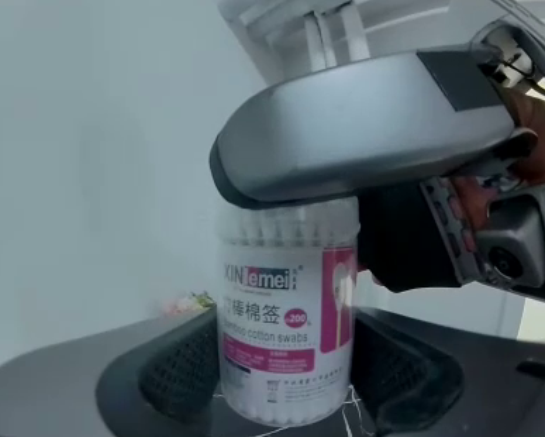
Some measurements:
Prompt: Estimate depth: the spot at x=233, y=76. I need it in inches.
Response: 34.5 inches

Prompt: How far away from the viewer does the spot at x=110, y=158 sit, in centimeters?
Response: 50.8 centimeters

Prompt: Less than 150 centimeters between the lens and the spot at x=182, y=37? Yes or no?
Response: yes

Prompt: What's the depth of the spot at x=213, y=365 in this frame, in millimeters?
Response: 81 millimeters

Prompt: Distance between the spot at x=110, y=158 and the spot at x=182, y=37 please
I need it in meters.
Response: 0.569 meters

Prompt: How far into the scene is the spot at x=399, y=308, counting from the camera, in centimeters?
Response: 98.9 centimeters

